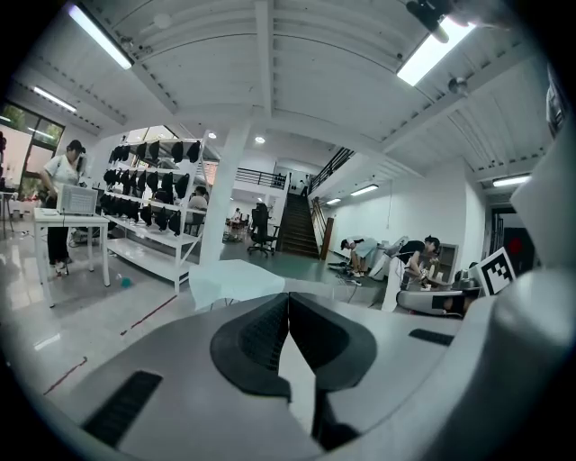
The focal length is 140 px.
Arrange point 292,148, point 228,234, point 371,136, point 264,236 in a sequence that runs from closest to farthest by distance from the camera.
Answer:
point 371,136 → point 264,236 → point 228,234 → point 292,148

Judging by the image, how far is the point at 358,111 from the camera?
147.4cm

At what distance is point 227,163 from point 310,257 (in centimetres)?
320.3

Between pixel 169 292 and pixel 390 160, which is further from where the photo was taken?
pixel 390 160

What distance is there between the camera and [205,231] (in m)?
1.77

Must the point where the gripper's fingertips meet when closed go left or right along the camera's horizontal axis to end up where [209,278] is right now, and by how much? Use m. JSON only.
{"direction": "left", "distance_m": 0.468}

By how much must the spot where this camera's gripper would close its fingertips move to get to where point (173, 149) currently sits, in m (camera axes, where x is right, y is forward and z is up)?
(-1.320, 1.080, 0.973)

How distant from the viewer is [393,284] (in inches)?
62.22

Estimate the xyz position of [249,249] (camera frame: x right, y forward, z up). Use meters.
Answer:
(-0.862, 3.164, -0.503)

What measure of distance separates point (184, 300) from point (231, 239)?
9.095 feet

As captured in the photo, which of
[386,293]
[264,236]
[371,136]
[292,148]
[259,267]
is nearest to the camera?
[259,267]

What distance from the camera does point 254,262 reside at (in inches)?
97.18

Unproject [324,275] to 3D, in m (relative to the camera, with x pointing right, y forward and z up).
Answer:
(0.745, 2.521, -0.901)

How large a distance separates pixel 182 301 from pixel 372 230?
4.56 m

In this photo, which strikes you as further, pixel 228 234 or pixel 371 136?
pixel 228 234

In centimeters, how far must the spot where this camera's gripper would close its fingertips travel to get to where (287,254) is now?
366.6

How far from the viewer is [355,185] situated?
13.181 feet

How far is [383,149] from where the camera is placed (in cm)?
187.5

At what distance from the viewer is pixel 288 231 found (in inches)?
179.03

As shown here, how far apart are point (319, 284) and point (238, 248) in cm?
205.2

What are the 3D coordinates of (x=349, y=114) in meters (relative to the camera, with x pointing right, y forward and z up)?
(0.958, 1.595, 1.720)

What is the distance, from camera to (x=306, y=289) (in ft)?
6.69

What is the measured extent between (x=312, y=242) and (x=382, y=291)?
253.3 centimetres

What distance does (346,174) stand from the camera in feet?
10.77

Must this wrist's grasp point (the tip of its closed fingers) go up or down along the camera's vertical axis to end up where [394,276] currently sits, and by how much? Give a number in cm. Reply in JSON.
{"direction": "down", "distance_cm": 63.8}

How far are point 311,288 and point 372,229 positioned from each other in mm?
2888
